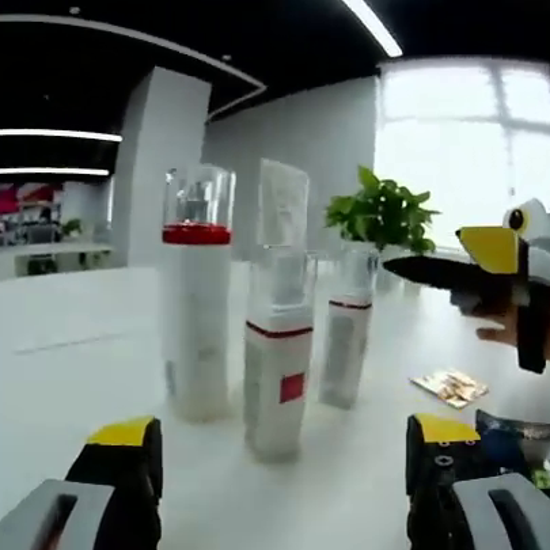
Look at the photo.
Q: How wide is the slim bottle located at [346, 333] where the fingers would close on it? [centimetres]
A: Close to 3.0 cm.
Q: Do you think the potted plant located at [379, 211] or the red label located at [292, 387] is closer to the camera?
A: The closer one is the red label.
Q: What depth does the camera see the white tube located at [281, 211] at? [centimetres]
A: 23.3 cm or so.
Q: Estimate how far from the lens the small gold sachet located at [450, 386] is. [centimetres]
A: It's about 23.3 cm away.
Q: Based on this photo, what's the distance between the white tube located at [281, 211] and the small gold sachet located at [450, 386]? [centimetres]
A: My estimate is 22.9 cm.
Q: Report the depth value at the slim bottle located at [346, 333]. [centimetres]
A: 19.4 cm.
